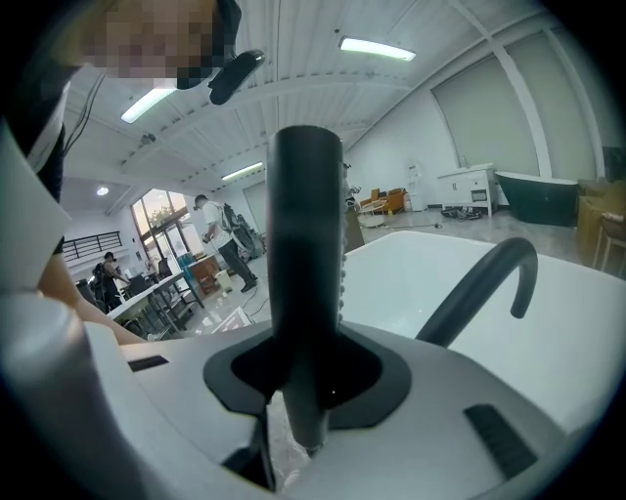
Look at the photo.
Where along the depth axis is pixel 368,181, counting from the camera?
4.90 meters
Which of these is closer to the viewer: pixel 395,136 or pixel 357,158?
pixel 395,136
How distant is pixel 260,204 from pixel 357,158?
4.06 meters
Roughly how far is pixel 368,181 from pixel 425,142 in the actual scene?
2.61 meters
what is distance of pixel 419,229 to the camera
2.19 meters
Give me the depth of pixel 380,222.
3.19 meters
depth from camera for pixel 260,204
5.47 meters
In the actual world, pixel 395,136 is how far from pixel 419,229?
2.72 meters
